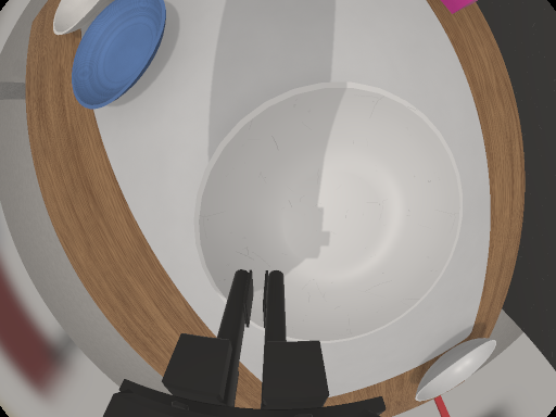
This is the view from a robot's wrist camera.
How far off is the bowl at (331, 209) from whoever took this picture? about 138 mm
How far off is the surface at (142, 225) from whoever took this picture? about 153 mm
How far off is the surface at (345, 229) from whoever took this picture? about 142 mm
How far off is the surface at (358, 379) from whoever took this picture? about 208 mm
